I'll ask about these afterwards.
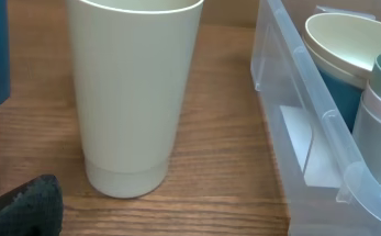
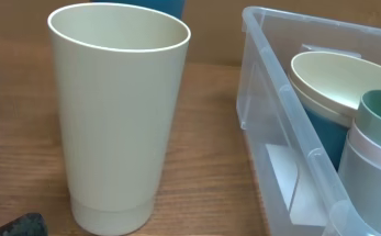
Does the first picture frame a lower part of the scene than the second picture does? Yes
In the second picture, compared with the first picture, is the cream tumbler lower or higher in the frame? Lower
